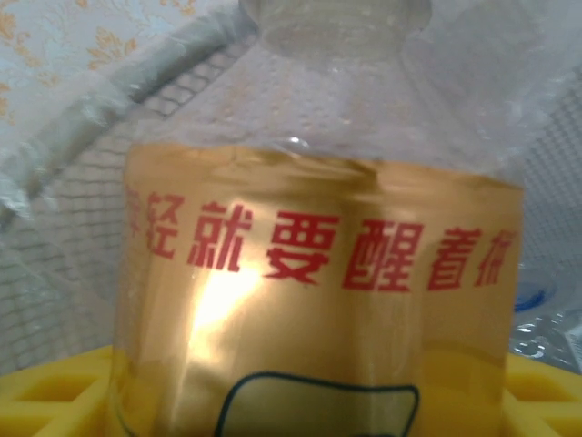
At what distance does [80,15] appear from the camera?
0.260 meters

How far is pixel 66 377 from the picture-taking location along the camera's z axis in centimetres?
6.9

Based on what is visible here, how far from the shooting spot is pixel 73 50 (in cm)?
28.3

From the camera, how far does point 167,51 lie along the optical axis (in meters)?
0.286

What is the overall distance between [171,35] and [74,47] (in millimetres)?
80

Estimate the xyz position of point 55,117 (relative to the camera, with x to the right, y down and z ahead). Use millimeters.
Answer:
(-222, -98, 341)

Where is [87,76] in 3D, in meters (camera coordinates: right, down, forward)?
(-0.170, -0.123, 0.303)

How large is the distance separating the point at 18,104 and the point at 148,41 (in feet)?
0.494

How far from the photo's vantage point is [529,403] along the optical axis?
6.2 centimetres

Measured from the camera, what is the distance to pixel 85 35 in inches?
10.76

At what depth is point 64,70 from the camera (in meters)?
0.298

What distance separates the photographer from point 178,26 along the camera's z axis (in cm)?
26.9

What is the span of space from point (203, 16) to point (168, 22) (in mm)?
27

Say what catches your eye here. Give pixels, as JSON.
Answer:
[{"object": "amber bottle", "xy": [318, 274]}]
